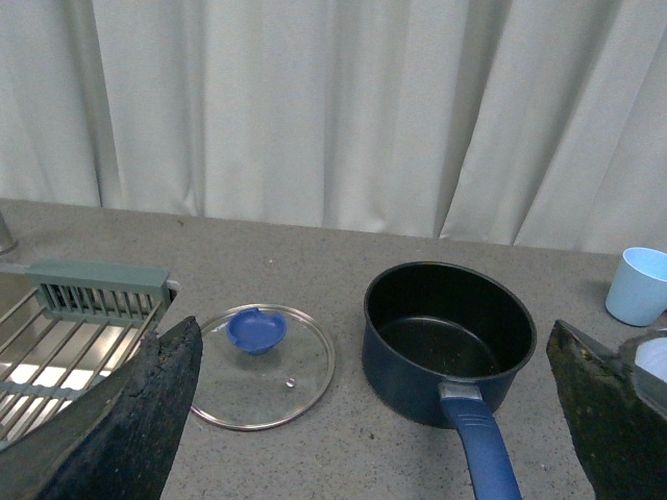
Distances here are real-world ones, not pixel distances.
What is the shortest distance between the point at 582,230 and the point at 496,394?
1.447 feet

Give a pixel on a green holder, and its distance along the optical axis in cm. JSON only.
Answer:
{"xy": [74, 311], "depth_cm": 60.2}

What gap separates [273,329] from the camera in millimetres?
433

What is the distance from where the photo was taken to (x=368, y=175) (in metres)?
0.66

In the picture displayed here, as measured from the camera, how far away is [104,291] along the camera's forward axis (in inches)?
23.15

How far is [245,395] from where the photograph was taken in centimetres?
42.2

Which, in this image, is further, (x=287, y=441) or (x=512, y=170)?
(x=512, y=170)

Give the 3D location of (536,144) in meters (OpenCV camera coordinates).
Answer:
(0.301, -0.167, 0.614)

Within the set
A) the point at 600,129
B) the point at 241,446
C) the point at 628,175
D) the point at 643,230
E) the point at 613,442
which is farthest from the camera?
the point at 643,230

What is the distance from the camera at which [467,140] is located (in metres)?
0.62

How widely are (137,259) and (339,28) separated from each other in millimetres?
434

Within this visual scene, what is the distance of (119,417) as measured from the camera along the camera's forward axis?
67 millimetres

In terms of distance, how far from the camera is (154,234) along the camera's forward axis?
0.67 m

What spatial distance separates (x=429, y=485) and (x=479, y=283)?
0.728ft

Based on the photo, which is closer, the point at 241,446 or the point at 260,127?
the point at 241,446

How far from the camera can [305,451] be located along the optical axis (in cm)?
37.5

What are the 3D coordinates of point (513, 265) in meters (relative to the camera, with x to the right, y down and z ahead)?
(0.286, 0.013, 0.658)

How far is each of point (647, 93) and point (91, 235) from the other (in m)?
0.84
